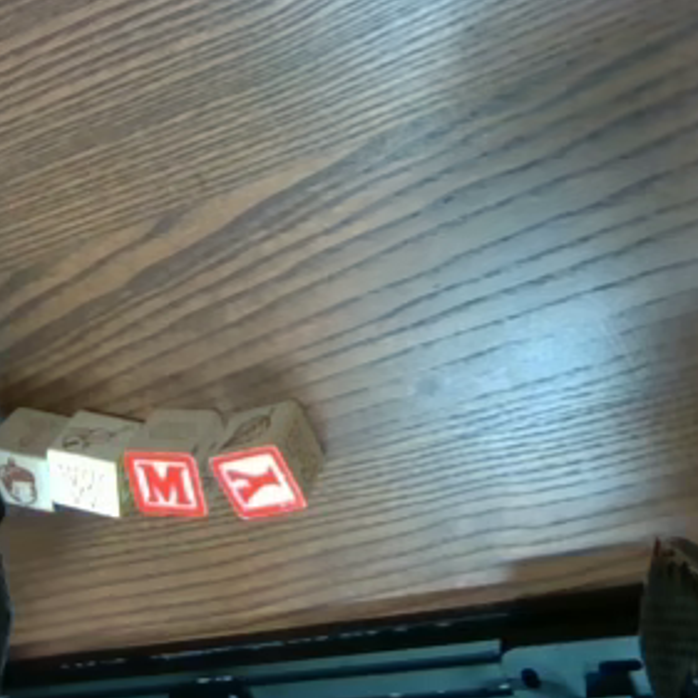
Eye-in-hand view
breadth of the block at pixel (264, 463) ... 4 cm
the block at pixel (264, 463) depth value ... 30 cm
